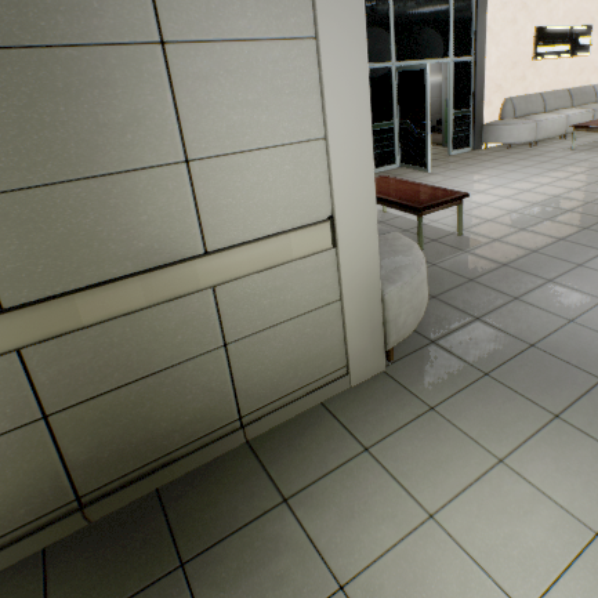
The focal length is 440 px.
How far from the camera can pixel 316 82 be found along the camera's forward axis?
2133 millimetres

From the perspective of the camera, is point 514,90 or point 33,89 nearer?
point 33,89

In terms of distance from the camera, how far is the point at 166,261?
84.0 inches

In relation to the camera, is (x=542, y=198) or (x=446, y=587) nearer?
(x=446, y=587)

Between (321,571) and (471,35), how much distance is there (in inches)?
397

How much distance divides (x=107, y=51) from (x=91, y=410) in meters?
1.56

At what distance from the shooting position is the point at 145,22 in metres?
1.72

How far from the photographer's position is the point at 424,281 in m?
3.19

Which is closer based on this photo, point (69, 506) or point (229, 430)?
point (69, 506)

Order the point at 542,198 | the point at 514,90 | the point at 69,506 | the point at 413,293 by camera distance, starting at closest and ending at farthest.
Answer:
1. the point at 69,506
2. the point at 413,293
3. the point at 542,198
4. the point at 514,90

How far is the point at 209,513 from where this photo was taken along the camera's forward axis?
7.75ft

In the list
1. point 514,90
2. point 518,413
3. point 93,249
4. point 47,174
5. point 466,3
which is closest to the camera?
point 47,174

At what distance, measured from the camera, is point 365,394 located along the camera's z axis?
292 cm

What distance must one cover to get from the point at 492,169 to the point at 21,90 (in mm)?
7993

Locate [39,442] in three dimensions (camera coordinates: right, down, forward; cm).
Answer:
(-111, 61, 218)

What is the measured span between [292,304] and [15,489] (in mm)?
1467

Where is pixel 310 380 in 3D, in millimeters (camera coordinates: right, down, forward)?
(87, 488, 2837)

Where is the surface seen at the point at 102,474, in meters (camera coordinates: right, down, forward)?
(-0.92, 0.82, 2.39)

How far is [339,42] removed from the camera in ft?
6.81

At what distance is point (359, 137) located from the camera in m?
2.33

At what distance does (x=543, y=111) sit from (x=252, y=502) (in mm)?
11361

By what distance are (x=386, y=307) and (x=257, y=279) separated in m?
0.95

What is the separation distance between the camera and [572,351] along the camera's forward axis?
2.96 m
